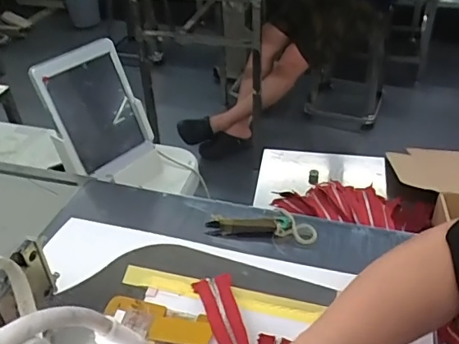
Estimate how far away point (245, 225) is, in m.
0.59
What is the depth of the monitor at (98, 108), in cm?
79.0
